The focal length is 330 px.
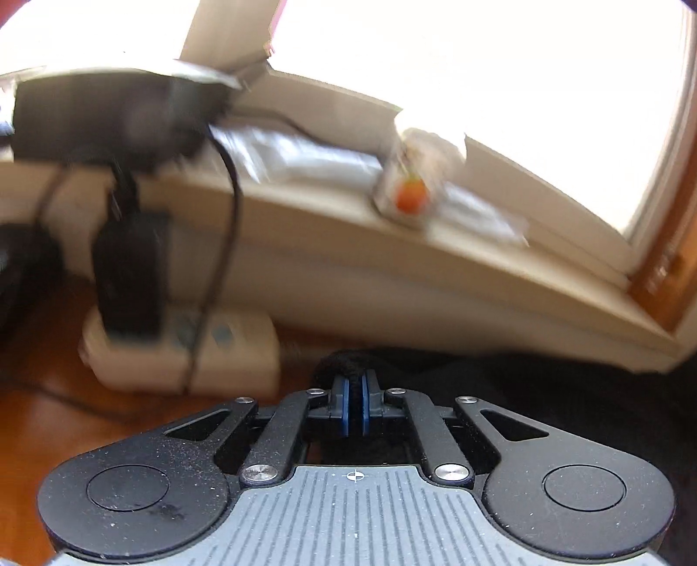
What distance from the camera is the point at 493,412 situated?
0.085m

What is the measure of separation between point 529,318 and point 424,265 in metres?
0.148

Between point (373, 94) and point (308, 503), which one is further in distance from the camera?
point (373, 94)

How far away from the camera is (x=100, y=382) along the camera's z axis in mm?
148

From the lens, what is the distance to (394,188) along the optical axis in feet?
0.629

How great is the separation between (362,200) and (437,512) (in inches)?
7.42

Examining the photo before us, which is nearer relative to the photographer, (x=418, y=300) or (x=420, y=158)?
(x=420, y=158)

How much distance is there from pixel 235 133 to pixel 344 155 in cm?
7.8

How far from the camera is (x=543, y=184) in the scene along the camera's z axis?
0.333 m

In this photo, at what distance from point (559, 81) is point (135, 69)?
418 millimetres

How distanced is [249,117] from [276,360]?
0.200 m

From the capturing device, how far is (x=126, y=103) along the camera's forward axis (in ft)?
0.358

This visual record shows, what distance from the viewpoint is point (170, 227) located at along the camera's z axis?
0.155 metres

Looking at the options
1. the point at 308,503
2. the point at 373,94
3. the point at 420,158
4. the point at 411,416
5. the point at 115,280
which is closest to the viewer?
the point at 308,503

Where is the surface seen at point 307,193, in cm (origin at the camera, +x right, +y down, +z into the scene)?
(-3.1, -6.0, 18.8)

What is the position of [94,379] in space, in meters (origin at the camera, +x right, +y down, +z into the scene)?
(-0.163, 0.053, 0.147)

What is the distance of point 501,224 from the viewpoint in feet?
0.875

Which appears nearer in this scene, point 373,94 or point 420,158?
point 420,158

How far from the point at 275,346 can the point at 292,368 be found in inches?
1.24

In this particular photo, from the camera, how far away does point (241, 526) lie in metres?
0.043

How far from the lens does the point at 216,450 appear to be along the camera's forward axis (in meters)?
0.065

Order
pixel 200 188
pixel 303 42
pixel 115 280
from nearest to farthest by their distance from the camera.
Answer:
1. pixel 115 280
2. pixel 200 188
3. pixel 303 42

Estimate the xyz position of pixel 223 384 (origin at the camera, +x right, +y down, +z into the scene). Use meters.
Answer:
(-0.082, 0.055, 0.180)
